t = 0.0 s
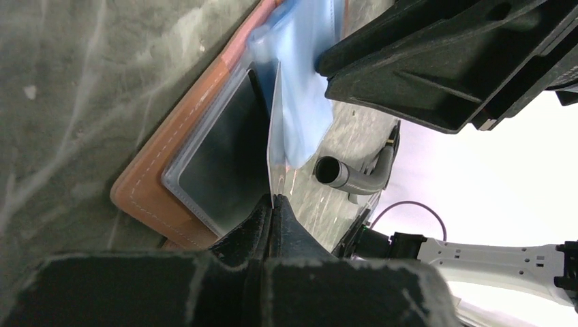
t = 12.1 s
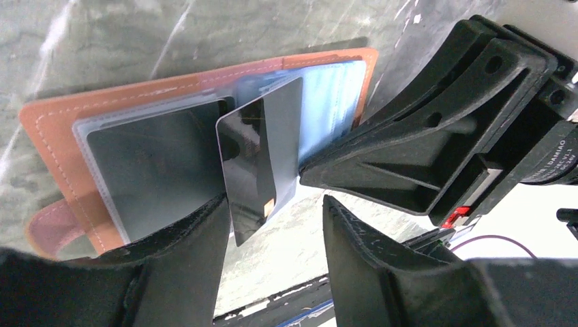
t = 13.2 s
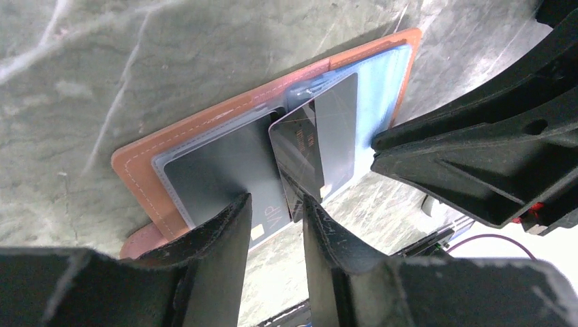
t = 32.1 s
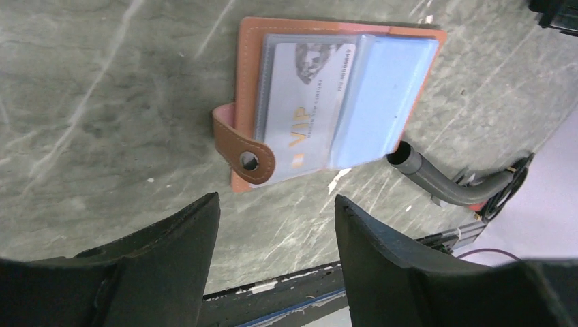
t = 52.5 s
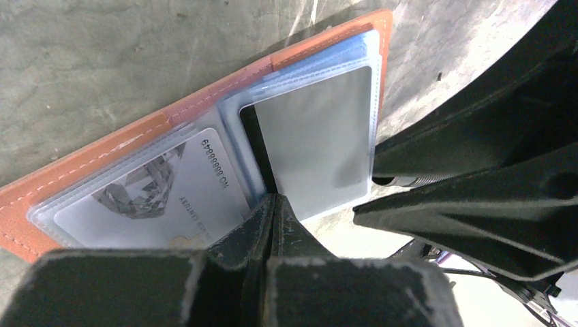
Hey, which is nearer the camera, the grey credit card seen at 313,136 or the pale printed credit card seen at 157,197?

the pale printed credit card

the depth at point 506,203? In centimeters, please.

~9.9 cm

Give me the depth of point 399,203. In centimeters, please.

~12.6 cm

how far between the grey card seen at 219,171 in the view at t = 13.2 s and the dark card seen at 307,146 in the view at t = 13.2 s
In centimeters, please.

~4.9 cm

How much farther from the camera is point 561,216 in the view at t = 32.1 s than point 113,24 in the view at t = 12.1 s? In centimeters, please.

52.4 cm

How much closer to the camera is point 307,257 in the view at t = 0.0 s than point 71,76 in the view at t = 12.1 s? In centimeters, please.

2.3 cm

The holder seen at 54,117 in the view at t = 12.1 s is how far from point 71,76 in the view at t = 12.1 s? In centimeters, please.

~1.6 cm

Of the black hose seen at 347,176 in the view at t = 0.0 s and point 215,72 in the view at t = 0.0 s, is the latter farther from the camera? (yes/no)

no

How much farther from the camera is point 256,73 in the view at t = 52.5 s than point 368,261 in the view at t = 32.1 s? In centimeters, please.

2.0 cm

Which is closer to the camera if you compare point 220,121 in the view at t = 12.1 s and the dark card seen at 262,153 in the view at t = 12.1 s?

point 220,121 in the view at t = 12.1 s

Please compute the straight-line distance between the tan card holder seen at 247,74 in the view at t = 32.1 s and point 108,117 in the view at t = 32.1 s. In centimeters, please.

~6.6 cm

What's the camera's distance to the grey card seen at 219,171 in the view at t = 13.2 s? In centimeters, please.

~13.3 cm

